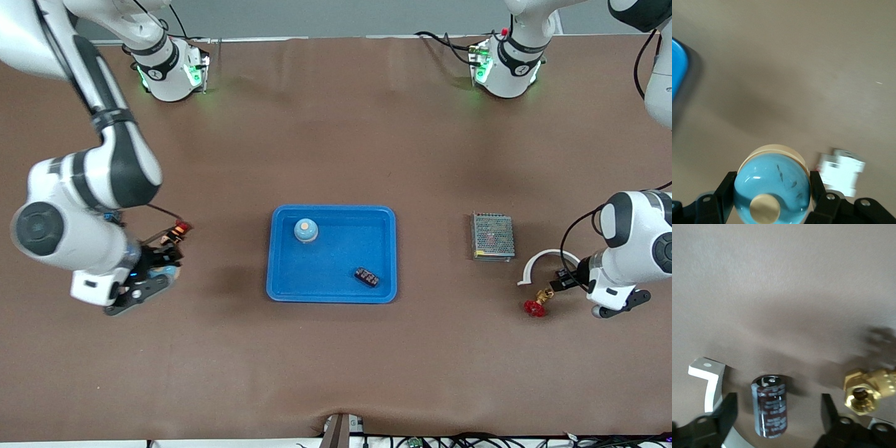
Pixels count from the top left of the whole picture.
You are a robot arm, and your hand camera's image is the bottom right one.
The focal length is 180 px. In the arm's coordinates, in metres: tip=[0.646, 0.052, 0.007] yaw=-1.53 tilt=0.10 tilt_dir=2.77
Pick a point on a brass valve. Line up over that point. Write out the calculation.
Brass valve: pixel (866, 390)
Going straight down, the gripper lands at: (778, 406)
Gap right in the picture ~ 0.070 m
Gap up in the picture ~ 0.025 m
Picture right, in the arm's axes = (cos(yaw), sin(yaw)) = (cos(-1.53), sin(-1.53)) = (0.041, -0.999)
Picture up, in the arm's axes = (-sin(yaw), cos(yaw)) = (0.999, 0.041)
Move = gap right * picture right + gap up * picture up = 0.070 * (0.041, -0.999) + 0.025 * (0.999, 0.041) = (0.028, -0.069) m
Goal = tip + move = (0.646, 0.052) + (0.028, -0.069) = (0.674, -0.017) m
Distance to move = sqrt(0.028**2 + (-0.069)**2) = 0.074 m
Lined up before moving (within 0.02 m)? 0.074 >= 0.02, so no
